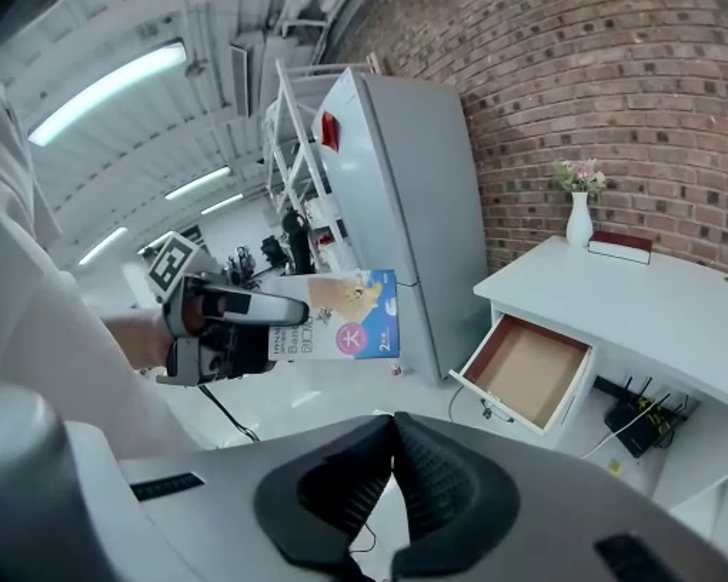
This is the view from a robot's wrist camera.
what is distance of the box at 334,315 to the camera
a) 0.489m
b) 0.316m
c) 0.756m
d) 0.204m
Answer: d
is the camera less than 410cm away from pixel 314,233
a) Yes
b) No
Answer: a
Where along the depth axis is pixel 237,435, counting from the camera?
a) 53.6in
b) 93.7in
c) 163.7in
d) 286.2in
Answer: a
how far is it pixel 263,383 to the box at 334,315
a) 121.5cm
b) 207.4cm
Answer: b
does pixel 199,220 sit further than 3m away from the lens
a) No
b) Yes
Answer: b
